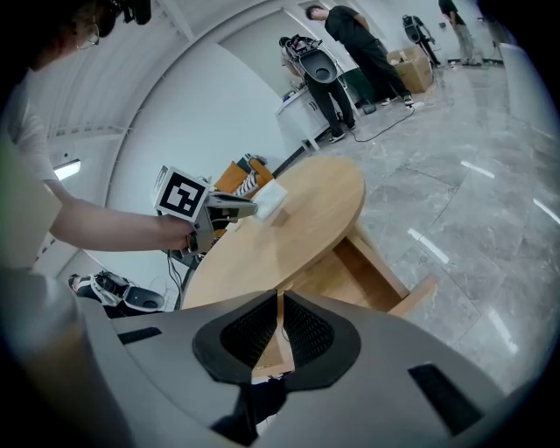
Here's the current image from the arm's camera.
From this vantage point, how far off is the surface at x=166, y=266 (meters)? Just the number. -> 2.409
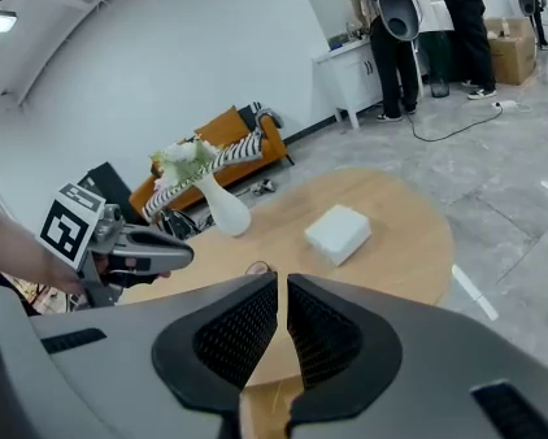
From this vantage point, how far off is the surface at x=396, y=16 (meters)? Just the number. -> 0.829
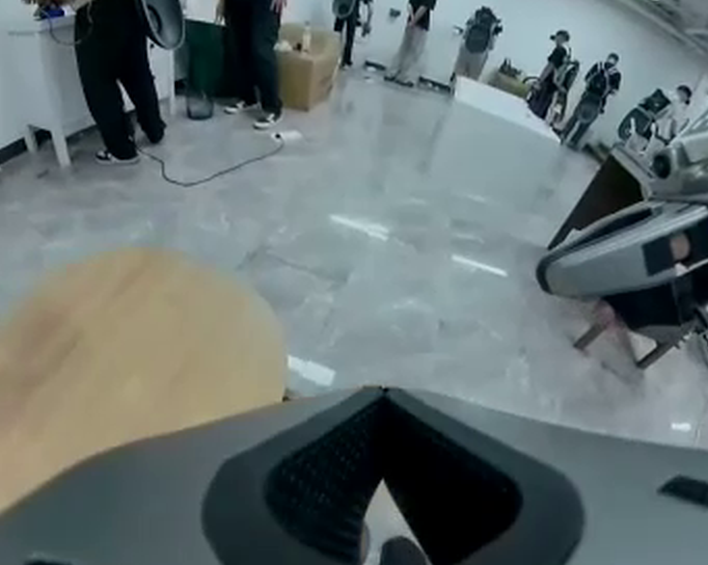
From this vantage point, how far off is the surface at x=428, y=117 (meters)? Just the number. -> 3.153
